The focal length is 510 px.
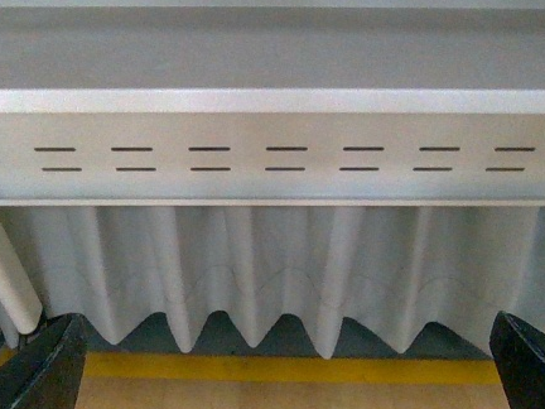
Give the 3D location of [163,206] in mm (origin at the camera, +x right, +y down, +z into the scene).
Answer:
(-137, 2, 625)

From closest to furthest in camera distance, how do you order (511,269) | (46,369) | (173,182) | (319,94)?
(46,369)
(319,94)
(173,182)
(511,269)

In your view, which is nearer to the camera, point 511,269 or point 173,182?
point 173,182

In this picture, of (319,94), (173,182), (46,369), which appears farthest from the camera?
(173,182)

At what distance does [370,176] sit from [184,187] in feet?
0.705

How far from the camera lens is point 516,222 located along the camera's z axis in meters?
0.656

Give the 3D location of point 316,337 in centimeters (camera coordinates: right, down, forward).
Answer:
(6.6, 20.5, 78.0)

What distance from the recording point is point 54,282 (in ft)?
2.451

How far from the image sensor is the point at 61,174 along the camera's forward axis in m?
0.551

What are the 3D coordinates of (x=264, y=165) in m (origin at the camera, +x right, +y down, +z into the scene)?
(-0.010, -0.043, 0.569)

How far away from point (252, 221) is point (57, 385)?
1.860 ft

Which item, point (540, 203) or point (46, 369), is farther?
point (540, 203)

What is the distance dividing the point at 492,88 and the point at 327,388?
53.9 centimetres

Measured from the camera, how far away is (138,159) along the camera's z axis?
0.550 m

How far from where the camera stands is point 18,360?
0.256ft

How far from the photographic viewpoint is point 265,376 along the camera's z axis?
792mm

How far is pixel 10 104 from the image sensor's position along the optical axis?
0.371 meters

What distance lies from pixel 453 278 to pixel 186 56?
54.1 centimetres

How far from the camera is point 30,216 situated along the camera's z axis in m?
0.680

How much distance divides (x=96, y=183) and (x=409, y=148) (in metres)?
0.348

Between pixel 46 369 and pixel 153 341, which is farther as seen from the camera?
pixel 153 341

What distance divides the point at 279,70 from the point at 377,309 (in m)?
0.505

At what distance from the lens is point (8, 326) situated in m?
0.741
